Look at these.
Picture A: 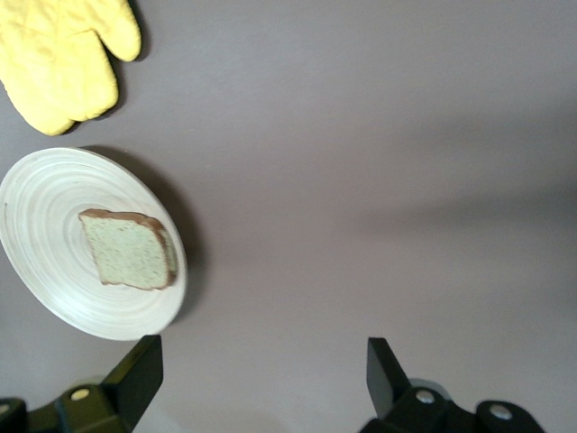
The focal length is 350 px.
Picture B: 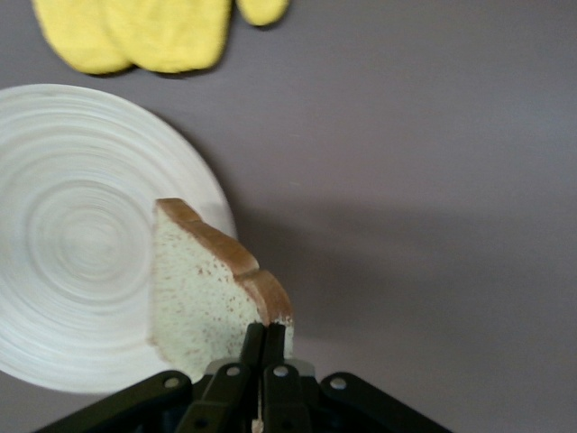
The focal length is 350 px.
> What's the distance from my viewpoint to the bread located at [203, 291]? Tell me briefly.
Roughly 17.9 cm.
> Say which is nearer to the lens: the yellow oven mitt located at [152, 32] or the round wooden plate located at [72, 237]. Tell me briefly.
The yellow oven mitt.
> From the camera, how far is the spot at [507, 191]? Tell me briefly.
35.3 cm from the camera.
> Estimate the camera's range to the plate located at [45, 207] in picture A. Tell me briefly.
I'd say 49.7 cm.
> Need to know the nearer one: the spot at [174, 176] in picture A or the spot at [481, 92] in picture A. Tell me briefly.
It looks like the spot at [481, 92] in picture A is nearer.
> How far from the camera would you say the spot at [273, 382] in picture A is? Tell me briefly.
Its depth is about 54.5 cm.
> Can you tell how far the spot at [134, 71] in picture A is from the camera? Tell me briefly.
Estimated at 41.7 cm.
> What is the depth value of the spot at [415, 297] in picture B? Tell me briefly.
Looks like 37.7 cm.
